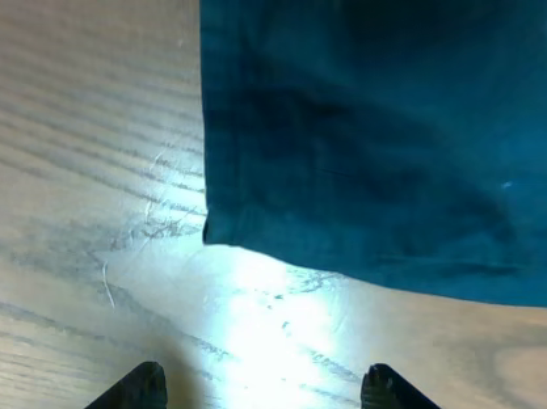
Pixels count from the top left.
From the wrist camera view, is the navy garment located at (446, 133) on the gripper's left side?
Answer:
No
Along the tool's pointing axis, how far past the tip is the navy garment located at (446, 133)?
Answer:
0.098 meters
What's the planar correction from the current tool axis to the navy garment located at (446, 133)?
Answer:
Right 0.071 meters, then up 0.035 meters
